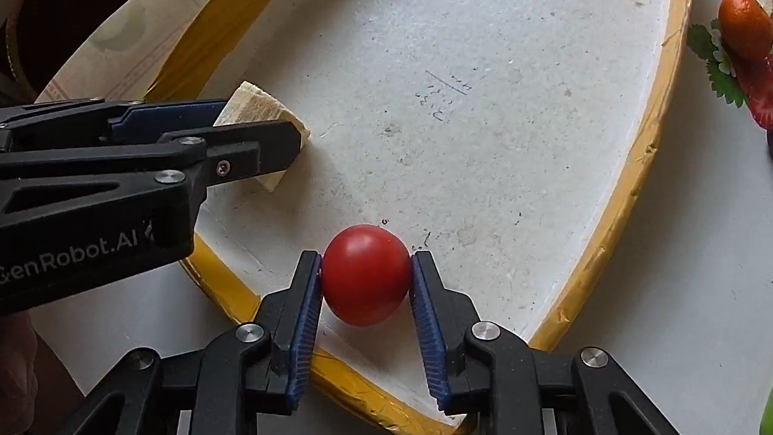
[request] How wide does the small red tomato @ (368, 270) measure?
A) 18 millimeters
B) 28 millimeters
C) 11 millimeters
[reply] B) 28 millimeters
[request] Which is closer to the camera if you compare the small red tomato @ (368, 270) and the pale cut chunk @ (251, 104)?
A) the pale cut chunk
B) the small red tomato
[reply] B) the small red tomato
